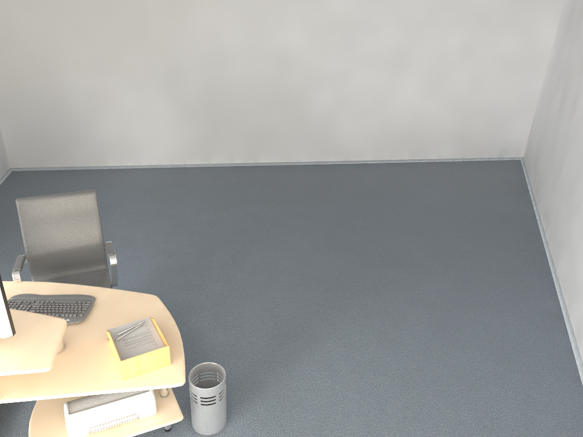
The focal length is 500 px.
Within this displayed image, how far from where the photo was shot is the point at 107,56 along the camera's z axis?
19.2 ft

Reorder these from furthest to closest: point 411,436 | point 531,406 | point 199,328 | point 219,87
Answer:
point 219,87
point 199,328
point 531,406
point 411,436

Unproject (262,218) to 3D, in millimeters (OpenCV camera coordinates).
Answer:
(-308, -3, 5409)

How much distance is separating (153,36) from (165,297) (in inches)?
131

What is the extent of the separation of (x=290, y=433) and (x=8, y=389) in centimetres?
153

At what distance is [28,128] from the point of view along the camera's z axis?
20.0 ft

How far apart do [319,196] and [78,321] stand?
371 cm

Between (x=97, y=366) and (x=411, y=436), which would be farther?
(x=411, y=436)

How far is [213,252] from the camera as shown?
4.74 m

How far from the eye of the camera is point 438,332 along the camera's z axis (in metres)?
3.84

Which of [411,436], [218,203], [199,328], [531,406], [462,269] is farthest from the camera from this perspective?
[218,203]

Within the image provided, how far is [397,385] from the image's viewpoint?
335cm

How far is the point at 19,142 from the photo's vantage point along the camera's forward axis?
6140mm

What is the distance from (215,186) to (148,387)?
3.99 m

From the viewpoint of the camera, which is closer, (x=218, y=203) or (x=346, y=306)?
(x=346, y=306)

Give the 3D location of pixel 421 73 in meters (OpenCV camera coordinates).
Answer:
(1.70, -1.89, 6.58)

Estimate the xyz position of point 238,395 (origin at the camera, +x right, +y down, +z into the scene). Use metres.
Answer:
(-0.34, 1.13, 3.21)

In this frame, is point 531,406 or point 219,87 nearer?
point 531,406

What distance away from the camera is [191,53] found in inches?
236

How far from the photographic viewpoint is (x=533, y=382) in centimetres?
343

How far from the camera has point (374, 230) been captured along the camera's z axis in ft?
17.3

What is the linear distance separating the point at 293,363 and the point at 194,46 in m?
4.09

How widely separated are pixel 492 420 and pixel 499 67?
509cm
